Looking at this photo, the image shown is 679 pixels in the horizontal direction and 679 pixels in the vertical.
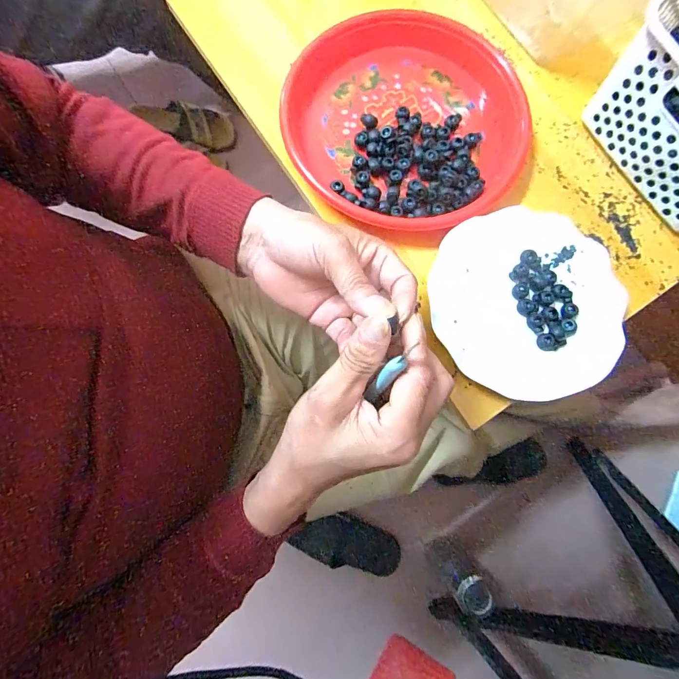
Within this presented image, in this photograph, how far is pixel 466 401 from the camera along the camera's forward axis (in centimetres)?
35.1

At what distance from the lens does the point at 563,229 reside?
0.369 m

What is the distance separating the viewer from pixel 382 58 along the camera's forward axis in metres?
0.419

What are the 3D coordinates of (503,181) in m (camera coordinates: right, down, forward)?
(0.166, -0.160, 0.373)

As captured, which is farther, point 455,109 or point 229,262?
point 455,109

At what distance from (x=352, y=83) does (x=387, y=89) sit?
40 mm

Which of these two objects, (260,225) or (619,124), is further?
(619,124)

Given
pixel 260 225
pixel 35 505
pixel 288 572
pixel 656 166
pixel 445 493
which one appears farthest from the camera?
pixel 288 572

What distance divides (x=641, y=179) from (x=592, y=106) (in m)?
0.093

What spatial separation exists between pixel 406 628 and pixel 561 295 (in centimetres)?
82.1

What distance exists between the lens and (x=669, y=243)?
15.30 inches

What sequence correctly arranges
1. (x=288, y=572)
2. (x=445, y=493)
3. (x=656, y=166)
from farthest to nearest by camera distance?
(x=288, y=572) → (x=445, y=493) → (x=656, y=166)

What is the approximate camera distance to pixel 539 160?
0.406 m

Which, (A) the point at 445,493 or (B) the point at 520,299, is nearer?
(B) the point at 520,299

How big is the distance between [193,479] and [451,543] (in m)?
0.623

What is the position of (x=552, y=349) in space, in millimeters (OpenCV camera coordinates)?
(206, 10, 357)

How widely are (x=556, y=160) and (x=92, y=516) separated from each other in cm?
57.2

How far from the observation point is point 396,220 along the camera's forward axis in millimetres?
356

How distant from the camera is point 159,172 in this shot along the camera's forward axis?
0.282 meters

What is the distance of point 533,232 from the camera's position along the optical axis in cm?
37.1

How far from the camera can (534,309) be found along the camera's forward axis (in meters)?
0.363

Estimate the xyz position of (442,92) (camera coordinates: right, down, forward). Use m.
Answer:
(0.115, -0.276, 0.412)

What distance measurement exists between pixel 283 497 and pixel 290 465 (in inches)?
0.95
